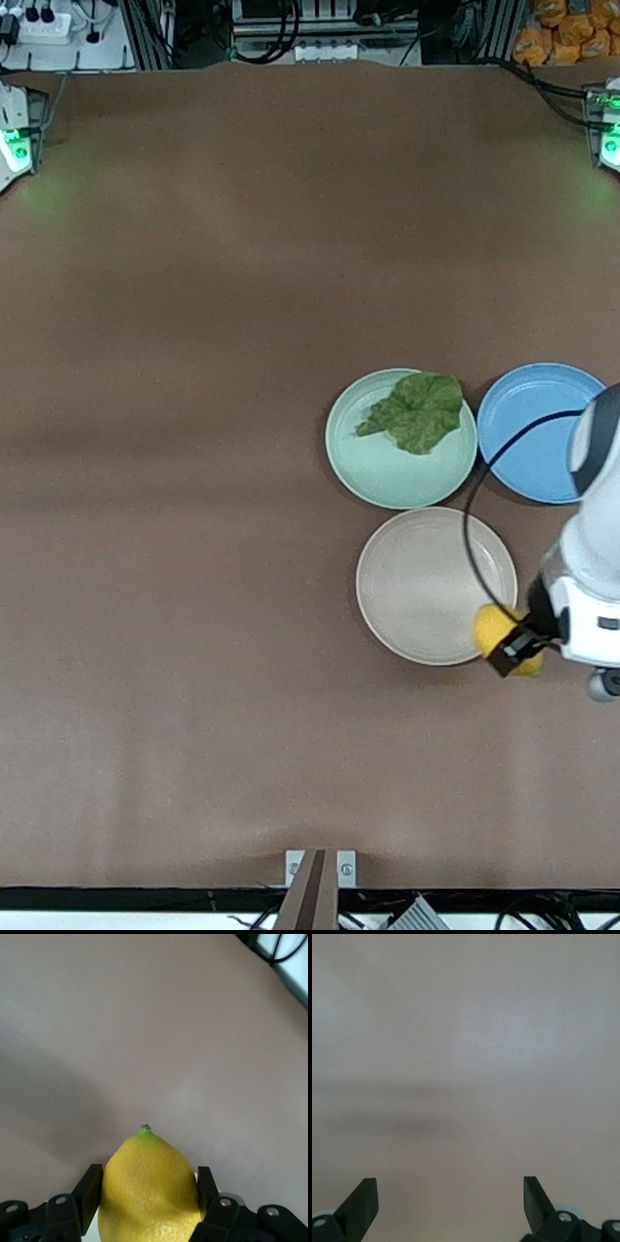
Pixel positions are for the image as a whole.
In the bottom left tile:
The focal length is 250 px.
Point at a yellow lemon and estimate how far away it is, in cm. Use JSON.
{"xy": [148, 1190], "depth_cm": 12.4}
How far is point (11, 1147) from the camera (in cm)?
24.7
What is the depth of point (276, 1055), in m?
0.311
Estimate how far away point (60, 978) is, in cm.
24.8
